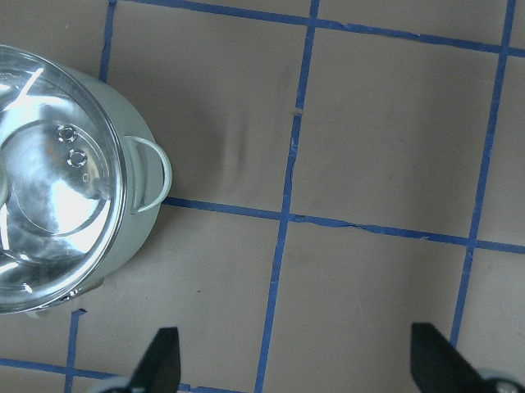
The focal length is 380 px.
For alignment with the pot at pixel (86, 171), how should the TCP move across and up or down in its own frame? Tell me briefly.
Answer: Correction is 21.5 centimetres to the left and 5.5 centimetres up.
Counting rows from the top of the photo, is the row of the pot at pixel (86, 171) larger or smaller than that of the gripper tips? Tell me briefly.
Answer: The row number is smaller for the pot at pixel (86, 171).
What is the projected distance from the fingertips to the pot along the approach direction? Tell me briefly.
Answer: Approximately 28.0 centimetres.
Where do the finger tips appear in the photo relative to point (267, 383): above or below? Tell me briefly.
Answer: The finger tips appear above point (267, 383) in the photo.
